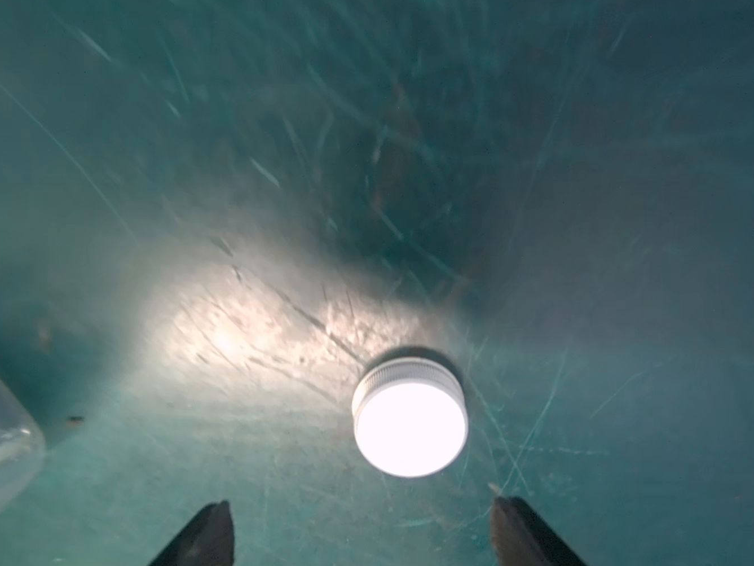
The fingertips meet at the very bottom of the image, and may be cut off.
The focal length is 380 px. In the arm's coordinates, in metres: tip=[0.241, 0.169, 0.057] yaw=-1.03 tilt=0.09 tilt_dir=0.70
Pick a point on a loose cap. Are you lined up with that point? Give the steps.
Loose cap: at (409, 427)
Where the gripper would land: (359, 423)
Error right in the image ≈ 0.018 m
Error up in the image ≈ -0.001 m
Image right, in the arm's axes = (cos(yaw), sin(yaw)) = (cos(-1.03), sin(-1.03)) = (0.515, -0.857)
Image up, in the arm's axes = (-sin(yaw), cos(yaw)) = (0.857, 0.515)
Move = error right · image right + error up · image up = 0.018 · (0.515, -0.857) + (-0.001) · (0.857, 0.515) = (0.008, -0.016) m
Target = tip + move = (0.241, 0.169) + (0.008, -0.016) = (0.249, 0.153) m
Distance to move = √(0.008² + (-0.016)²) = 0.018 m
Lined up (within 0.02 m)? 0.018 < 0.02, so yes
